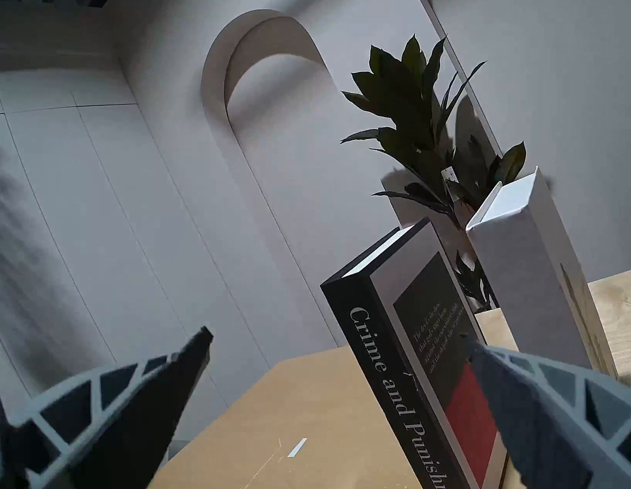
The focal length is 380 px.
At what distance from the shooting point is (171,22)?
6.627ft

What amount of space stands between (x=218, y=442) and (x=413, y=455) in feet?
1.926

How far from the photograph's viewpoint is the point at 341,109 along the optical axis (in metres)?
1.867

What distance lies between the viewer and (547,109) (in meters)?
1.416

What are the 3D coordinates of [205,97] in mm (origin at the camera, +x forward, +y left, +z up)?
(2095, 627, 827)

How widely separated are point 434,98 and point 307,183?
87.4cm

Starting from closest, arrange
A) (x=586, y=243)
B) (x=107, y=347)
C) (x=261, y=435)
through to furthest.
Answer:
(x=261, y=435) < (x=586, y=243) < (x=107, y=347)

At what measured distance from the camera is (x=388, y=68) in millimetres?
1214

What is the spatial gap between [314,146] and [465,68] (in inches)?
33.29

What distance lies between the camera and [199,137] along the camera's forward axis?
2145 mm

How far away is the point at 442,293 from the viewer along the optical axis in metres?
0.362

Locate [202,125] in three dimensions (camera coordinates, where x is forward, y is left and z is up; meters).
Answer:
(2.110, 0.644, 0.669)

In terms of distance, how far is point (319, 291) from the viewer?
2282 mm

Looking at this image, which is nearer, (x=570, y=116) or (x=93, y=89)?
(x=570, y=116)

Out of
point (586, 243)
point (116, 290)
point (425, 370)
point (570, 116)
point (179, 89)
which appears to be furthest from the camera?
point (179, 89)

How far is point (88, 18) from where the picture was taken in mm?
2150

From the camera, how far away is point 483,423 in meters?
0.340

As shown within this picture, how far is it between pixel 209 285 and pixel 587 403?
232.3 centimetres

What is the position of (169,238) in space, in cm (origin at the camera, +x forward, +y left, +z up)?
(216.8, 84.0, 3.6)

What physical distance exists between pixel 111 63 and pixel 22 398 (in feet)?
6.327

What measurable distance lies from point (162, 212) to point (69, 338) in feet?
2.859

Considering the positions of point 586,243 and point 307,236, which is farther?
point 307,236

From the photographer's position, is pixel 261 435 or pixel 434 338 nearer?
pixel 434 338
